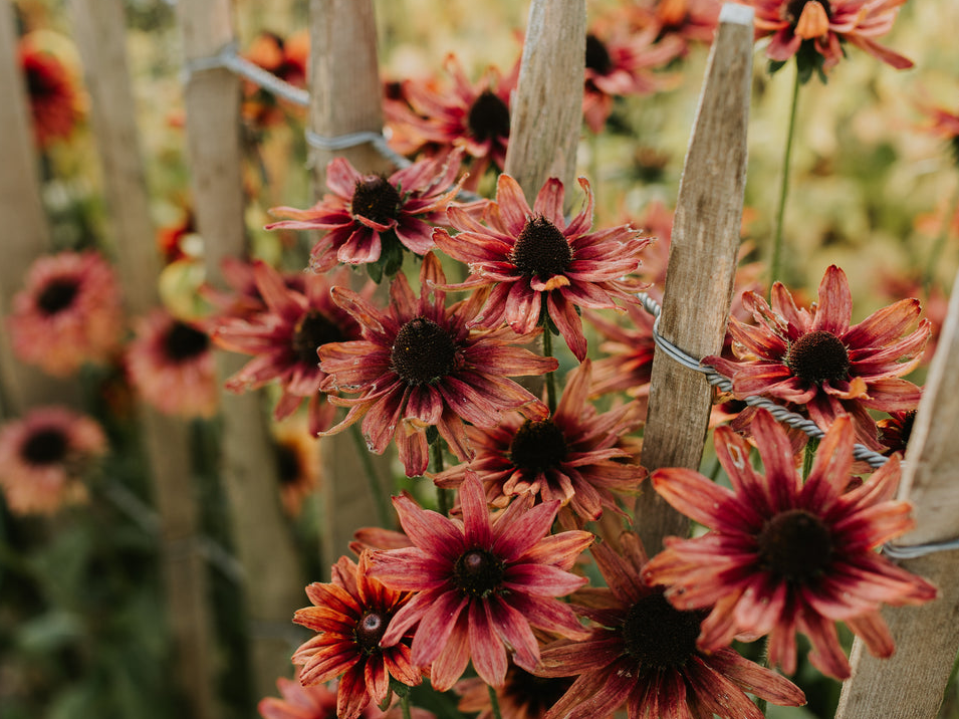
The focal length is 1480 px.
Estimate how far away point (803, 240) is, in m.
0.994
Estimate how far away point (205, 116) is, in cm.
63.1
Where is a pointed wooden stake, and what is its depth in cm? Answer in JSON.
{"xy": [128, 204], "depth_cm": 75.2}
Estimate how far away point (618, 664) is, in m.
0.422
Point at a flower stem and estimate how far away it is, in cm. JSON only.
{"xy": [784, 183], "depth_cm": 51.0}
